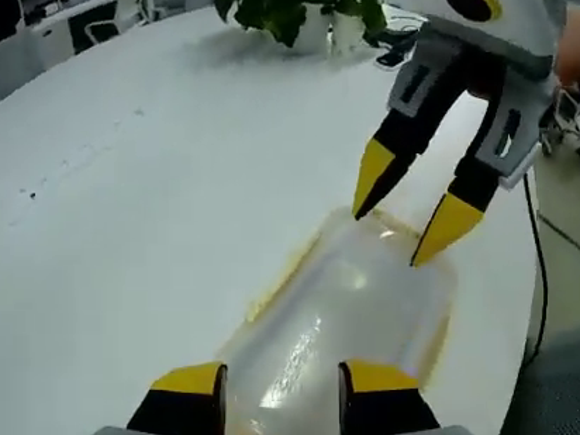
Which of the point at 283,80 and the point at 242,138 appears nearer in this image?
the point at 242,138

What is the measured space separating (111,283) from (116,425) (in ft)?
0.42

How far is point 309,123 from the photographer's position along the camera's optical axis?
0.41 metres

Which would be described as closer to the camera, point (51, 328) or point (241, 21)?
point (51, 328)

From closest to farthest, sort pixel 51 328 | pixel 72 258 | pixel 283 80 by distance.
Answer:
pixel 51 328 < pixel 72 258 < pixel 283 80

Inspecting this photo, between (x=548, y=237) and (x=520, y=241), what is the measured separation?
174.0cm

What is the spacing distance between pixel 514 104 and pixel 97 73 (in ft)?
2.50

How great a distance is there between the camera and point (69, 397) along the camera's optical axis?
16.3cm

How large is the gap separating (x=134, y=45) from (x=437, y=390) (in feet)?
3.12

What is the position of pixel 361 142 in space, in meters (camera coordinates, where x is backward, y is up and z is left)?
(-0.391, 0.102, -0.096)

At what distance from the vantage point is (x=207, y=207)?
0.985 feet

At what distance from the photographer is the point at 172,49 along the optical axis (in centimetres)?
60.1

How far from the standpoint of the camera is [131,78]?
50.2 cm

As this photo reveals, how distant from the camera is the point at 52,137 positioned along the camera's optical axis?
37.7cm

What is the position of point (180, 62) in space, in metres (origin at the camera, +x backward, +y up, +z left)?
(-0.545, 0.330, 0.233)

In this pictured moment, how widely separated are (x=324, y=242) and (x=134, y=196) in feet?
0.70

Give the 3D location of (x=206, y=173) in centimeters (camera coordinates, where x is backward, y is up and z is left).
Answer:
(-33.2, 5.0, 9.6)

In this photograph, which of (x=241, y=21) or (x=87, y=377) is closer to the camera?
(x=87, y=377)

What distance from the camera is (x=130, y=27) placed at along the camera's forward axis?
2108mm

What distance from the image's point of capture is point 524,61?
9.9 centimetres

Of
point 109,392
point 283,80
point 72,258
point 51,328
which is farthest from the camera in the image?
point 283,80

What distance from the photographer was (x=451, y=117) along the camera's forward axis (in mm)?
483

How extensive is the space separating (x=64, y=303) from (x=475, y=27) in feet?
1.20
